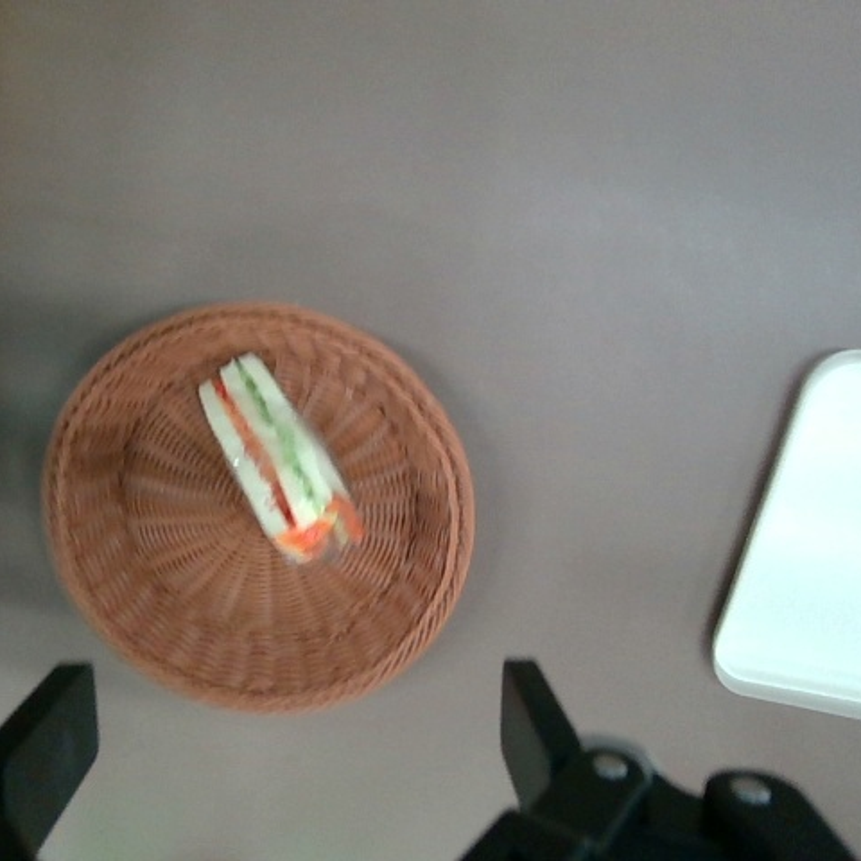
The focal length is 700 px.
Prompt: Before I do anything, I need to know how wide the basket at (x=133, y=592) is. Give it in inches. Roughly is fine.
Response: 11

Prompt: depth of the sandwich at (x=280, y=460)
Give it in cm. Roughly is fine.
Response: 41

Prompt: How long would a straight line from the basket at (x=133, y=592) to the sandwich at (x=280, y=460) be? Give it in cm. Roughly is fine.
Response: 19

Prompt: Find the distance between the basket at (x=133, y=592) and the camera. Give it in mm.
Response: 512

